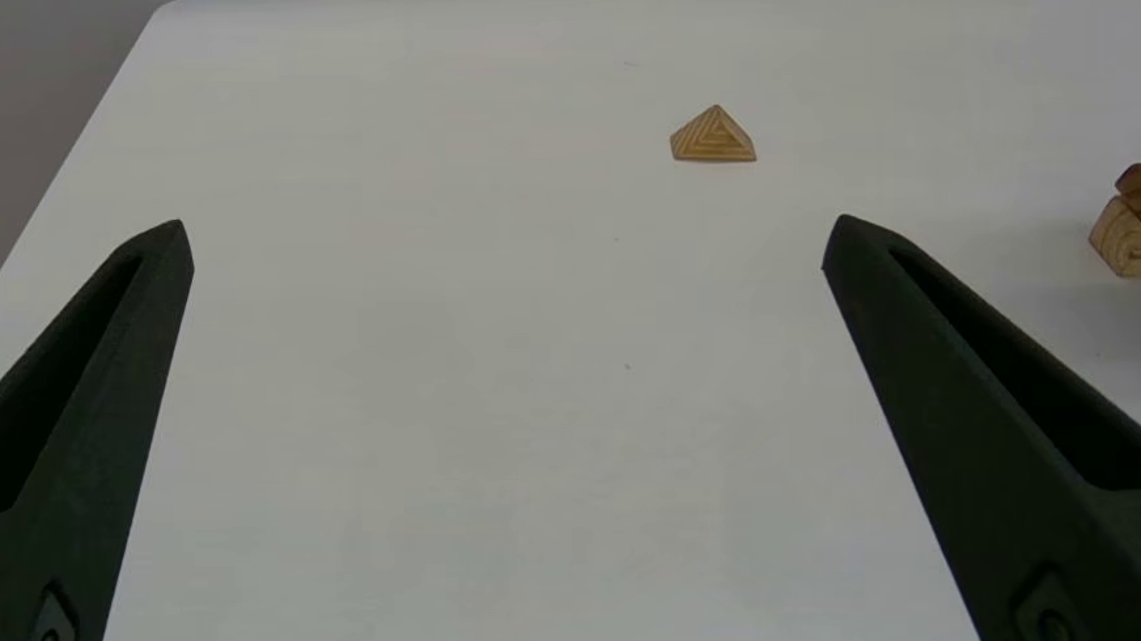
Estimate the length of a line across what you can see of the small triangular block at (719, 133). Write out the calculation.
True size: about 4.2 cm
Edges: (673, 133), (746, 133)
Size in pixels = 746 - 673 = 73 px
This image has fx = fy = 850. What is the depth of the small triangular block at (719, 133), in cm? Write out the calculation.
Depth = focal length * true size / size in pixels = 850 * 4.2 / 73 = 48.9 cm
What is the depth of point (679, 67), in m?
0.579
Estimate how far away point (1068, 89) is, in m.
0.542
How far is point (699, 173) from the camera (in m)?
0.488
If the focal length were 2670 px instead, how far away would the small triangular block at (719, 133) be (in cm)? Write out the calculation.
Depth = focal length * true size / size in pixels = 2670 * 4.2 / 73 = 153.6 cm
